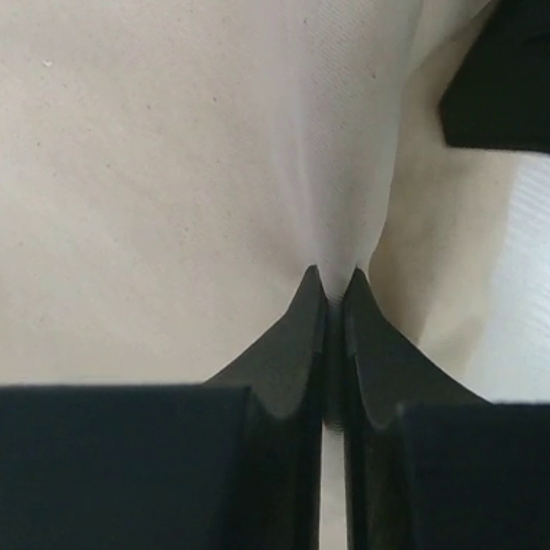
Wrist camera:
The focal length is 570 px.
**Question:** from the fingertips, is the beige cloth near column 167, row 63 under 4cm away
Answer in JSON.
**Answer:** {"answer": false}

